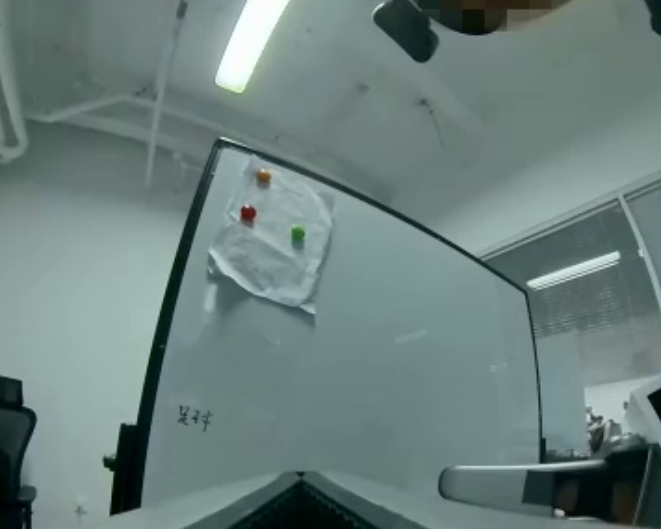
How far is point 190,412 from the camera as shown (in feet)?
1.05

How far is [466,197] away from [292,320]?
7.907 ft

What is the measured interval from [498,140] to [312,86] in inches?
63.97

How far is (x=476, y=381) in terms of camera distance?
2.166 feet

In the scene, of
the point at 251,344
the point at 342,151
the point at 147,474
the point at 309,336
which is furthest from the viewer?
the point at 342,151

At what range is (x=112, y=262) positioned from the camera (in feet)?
5.94

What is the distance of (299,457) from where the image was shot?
1.195ft

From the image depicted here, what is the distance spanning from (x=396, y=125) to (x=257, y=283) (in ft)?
8.77

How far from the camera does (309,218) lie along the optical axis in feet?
1.94

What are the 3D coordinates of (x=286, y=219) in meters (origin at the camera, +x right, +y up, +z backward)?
(-0.085, 0.090, -0.562)

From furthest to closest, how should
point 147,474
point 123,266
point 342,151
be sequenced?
point 342,151, point 123,266, point 147,474

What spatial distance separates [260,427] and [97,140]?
3135mm

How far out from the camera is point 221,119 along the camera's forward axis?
96.80 inches

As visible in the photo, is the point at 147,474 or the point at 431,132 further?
the point at 431,132

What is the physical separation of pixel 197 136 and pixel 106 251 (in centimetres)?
130.6

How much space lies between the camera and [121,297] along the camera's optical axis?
1740mm

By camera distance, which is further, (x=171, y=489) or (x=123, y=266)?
(x=123, y=266)

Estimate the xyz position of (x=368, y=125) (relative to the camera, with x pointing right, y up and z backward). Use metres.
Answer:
(0.366, 1.328, -2.657)

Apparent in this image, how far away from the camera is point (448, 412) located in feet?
1.85

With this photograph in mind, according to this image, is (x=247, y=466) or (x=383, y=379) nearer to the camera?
(x=247, y=466)

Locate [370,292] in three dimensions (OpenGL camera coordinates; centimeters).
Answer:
(8.4, -5.7, -58.8)

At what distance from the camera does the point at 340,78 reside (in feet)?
7.47

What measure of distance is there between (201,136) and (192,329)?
2.60m
